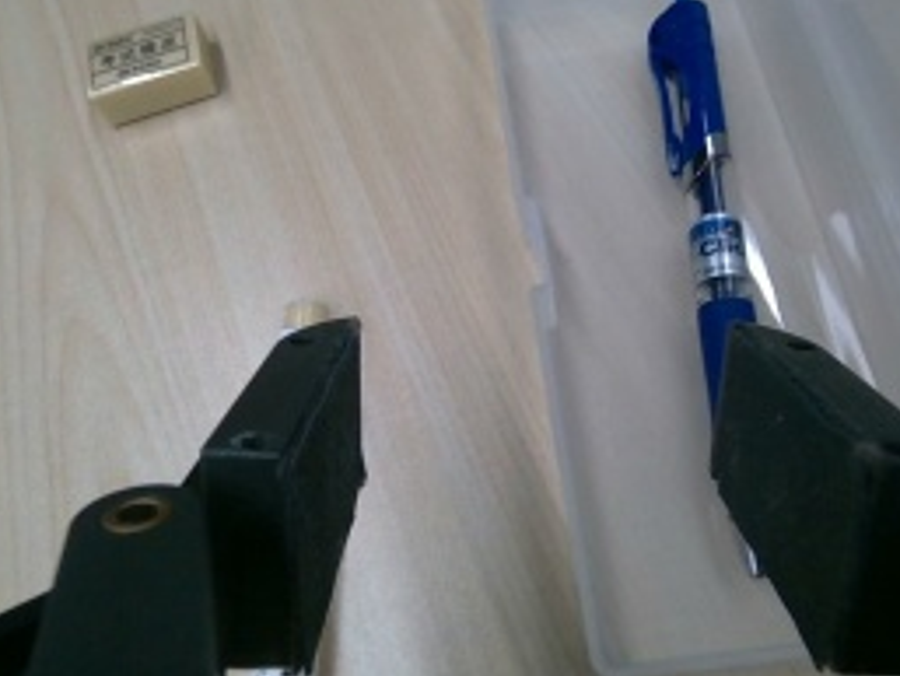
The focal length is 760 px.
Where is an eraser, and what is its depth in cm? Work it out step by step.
Position in the image: (152, 68)
Edges: (89, 88), (210, 52)
Apparent size = sqrt((210 - 89)^2 + (88 - 52)^2) = 126 px
True size ≈ 3.4 cm
Depth = focal length * true size / apparent size = 760 * 3.4 / 126 = 20.5 cm
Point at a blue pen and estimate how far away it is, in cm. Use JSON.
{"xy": [681, 40], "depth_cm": 18.9}
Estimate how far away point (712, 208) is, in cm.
16.8
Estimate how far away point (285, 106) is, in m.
0.210
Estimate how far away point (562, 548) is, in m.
0.152
